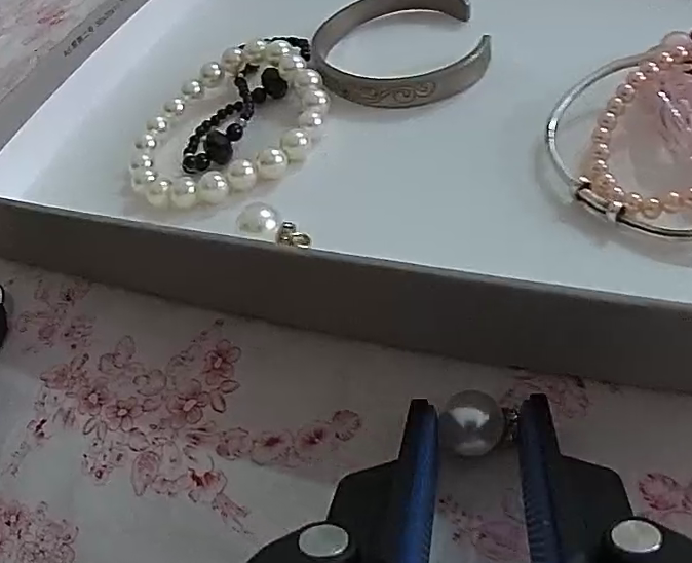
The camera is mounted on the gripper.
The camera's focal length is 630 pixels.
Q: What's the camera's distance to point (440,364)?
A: 0.140 m
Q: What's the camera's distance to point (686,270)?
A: 0.138 m
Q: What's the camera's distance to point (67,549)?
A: 0.133 m
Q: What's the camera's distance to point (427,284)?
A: 0.115 m
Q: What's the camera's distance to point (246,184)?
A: 0.189 m
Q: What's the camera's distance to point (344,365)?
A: 0.146 m
